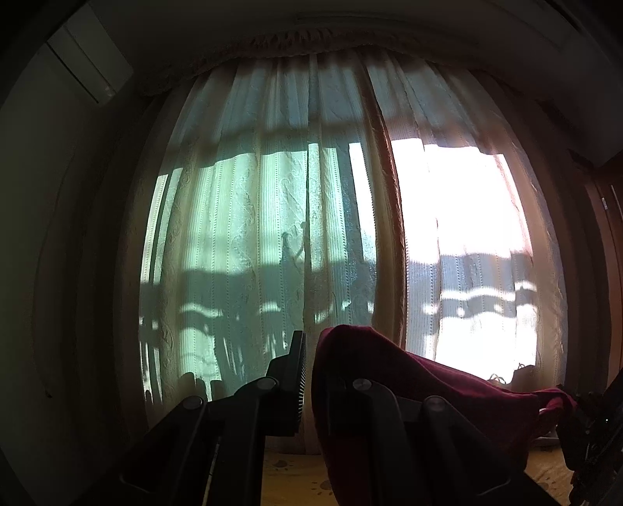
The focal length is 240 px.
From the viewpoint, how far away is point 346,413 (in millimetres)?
68

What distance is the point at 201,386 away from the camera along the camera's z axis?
0.63 metres

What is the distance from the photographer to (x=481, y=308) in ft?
2.01

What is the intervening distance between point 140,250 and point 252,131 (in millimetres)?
569

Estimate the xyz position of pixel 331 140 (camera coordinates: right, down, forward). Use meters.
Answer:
(0.053, -0.443, 0.722)

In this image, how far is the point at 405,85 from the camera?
753 mm

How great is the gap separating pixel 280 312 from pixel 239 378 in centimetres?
22.6

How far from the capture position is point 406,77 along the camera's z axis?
77.8 centimetres

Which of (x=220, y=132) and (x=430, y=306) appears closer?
(x=430, y=306)

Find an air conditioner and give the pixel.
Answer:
[86, 58]

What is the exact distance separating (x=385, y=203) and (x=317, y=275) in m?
0.27

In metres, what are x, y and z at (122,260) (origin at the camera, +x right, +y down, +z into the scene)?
(-0.658, -0.037, 0.617)

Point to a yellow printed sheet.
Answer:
[288,479]

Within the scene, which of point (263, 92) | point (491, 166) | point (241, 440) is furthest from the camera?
point (263, 92)

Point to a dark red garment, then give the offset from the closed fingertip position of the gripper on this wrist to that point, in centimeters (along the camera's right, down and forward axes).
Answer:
(448, 389), offset (6.8, 2.6, -3.3)

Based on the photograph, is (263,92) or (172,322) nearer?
(172,322)

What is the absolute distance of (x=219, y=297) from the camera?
642 millimetres

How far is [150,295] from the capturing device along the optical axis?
0.60 meters

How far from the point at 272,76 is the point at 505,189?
108.6 cm

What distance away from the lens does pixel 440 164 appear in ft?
2.22
